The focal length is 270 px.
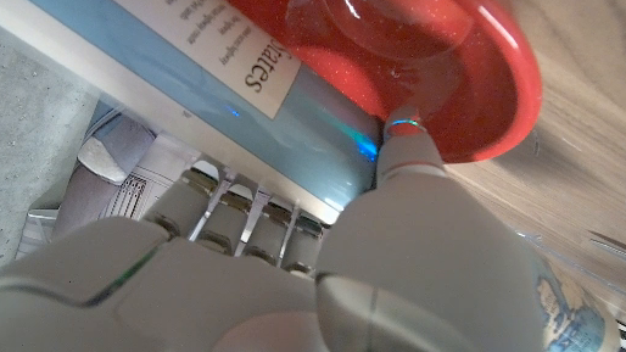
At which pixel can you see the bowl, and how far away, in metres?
[445,65], 0.177 metres

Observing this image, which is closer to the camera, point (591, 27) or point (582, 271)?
point (591, 27)

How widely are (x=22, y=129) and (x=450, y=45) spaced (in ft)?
2.23

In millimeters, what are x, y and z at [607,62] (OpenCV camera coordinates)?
(138, -49, 138)

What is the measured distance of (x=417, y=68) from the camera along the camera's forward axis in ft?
0.62

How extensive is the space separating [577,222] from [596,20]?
10.64 inches

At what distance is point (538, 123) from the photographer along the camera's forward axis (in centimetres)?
19.6

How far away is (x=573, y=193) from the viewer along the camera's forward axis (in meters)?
0.26

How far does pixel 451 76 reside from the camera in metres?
0.17

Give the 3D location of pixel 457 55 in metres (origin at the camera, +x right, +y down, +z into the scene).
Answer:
(0.084, -0.065, 0.168)

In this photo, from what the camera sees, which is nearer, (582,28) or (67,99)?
(582,28)

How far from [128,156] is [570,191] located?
2.273 feet

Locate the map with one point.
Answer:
(214, 78)

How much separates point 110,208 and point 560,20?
70.5 cm

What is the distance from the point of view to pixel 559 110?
0.18 meters

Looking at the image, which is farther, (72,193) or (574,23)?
(72,193)

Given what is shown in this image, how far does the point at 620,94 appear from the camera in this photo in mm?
150

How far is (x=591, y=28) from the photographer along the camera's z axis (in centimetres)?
12.8

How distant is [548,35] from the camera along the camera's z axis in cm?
13.9
